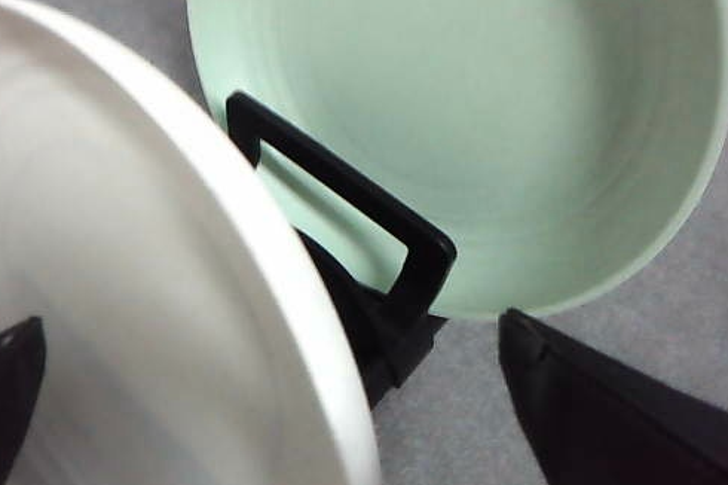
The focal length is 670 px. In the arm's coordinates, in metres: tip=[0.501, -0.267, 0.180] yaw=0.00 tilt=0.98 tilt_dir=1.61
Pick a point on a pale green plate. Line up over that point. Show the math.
Pale green plate: pixel (495, 20)
Spot straight below the gripper: (273, 335)
Error right in the picture ≈ 0.074 m
Error up in the picture ≈ 0.127 m
Picture right, in the arm's axes = (cos(yaw), sin(yaw)) = (cos(0.00), sin(0.00)) = (1.000, 0.000)
Picture up, in the arm's axes = (-sin(yaw), cos(yaw)) = (0.000, 1.000)
Move = error right × picture right + error up × picture up = 0.074 × (1.000, 0.000) + 0.127 × (0.000, 1.000) = (0.074, 0.127) m
Target = tip + move = (0.501, -0.267) + (0.074, 0.127) = (0.575, -0.140) m
Length of the move = √(0.074² + 0.127²) = 0.147 m
Already lined up (within 0.02 m)? 0.147 ≥ 0.02, so no
